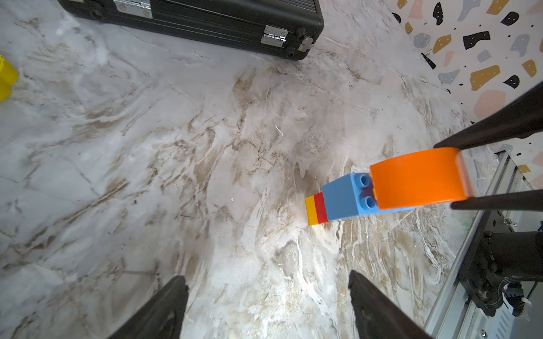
**Question:** What is the projected distance from the fingertips to the black case located at [251, 25] along the approach direction (cm)?
**Answer:** Around 22.9 cm to go.

**Question:** In this picture, how far from the camera is the blue brick located at [349, 199] (cm)?
**Answer:** It's 15.2 cm away.

**Question:** Which way is the blue brick located at [349, 199] from the gripper, left or right?
**Answer:** Right, as far as I can tell.

